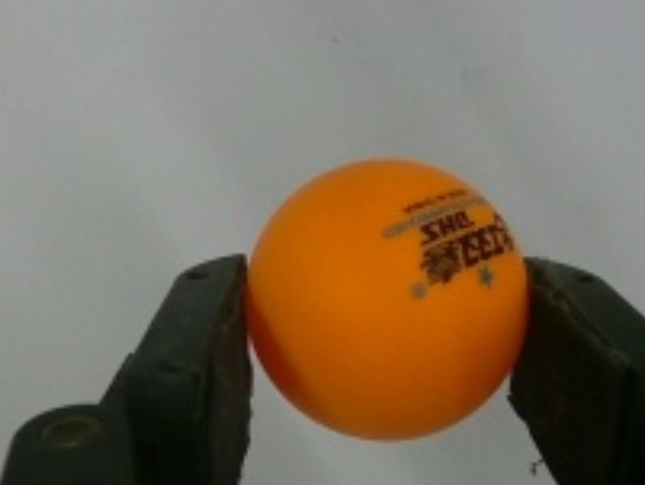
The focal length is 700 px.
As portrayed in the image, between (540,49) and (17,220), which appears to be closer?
(17,220)

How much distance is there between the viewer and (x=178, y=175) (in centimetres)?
20.3

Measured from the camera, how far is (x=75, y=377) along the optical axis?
7.69 inches

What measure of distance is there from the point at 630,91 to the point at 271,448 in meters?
0.158

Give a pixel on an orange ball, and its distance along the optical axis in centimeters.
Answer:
(386,300), 7.2 centimeters

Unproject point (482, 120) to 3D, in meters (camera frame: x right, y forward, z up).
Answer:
(0.049, 0.216, 0.037)

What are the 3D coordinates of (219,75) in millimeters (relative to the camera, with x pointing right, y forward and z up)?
(-30, 207, 49)

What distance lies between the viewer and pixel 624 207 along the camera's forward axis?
0.220 metres

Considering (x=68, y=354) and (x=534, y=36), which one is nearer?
(x=68, y=354)

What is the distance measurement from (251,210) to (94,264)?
0.155 feet

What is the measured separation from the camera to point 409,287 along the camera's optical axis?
7.2cm

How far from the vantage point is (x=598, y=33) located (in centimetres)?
22.3

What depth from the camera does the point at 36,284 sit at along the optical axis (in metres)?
0.196

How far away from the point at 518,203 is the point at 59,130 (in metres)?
0.138

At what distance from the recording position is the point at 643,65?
8.83 inches

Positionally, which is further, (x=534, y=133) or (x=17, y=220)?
(x=534, y=133)

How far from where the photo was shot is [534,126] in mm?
218
